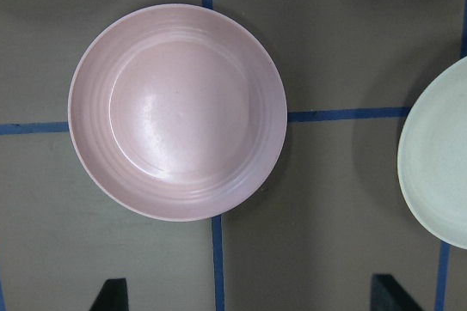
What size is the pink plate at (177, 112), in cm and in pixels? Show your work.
Physical span: about 20.6 cm
Opposite edges: (68, 112), (286, 112)
Span in pixels = 286 - 68 = 218 px
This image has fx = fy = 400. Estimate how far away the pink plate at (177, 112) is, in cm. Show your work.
Distance from the camera = focal length * physical span / span in pixels = 400 * 20.6 / 218 = 37.8 cm
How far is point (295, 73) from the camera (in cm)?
37.1
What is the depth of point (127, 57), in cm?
36.7
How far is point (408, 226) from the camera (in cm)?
40.7
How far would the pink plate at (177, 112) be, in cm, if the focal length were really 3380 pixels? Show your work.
Distance from the camera = focal length * physical span / span in pixels = 3380 * 20.6 / 218 = 319.4 cm
